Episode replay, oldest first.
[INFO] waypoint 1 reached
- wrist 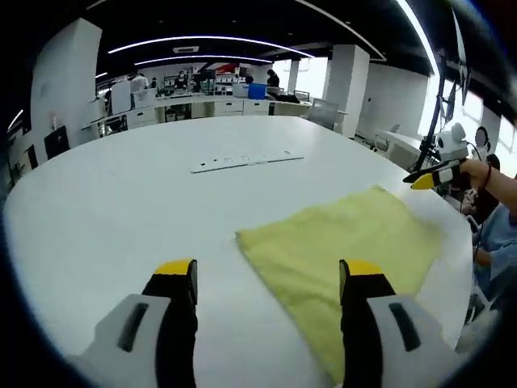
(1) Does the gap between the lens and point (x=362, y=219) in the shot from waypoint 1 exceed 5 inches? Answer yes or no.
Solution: Yes
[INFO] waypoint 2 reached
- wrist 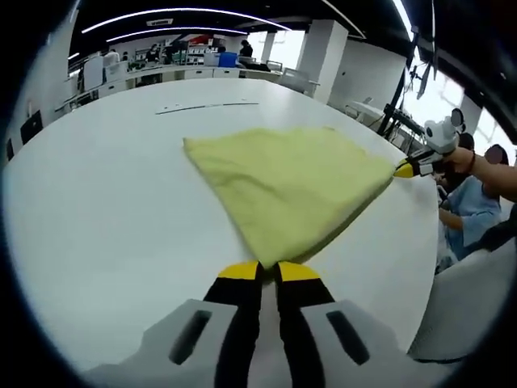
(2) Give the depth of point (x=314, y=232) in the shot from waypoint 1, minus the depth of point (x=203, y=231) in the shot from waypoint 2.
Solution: 3.5 inches
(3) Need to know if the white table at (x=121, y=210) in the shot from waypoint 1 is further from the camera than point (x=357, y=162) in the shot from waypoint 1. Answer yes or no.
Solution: No
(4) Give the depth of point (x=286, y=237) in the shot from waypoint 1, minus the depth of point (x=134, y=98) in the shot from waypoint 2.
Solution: -7.7 inches
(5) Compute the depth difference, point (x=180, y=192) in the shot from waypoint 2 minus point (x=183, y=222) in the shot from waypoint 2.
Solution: Approx. 0.9 inches
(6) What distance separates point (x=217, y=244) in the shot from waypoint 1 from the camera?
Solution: Approx. 7.7 inches
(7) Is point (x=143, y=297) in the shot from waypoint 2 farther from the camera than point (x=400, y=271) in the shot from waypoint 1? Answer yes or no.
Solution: No
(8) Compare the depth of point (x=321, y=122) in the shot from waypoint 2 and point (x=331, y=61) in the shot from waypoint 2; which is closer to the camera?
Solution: Point (x=321, y=122) in the shot from waypoint 2
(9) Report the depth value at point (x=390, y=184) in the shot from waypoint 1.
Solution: Approx. 15.6 inches
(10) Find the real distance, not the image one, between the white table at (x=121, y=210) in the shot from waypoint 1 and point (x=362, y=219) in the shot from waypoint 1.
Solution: Approx. 15.9 inches
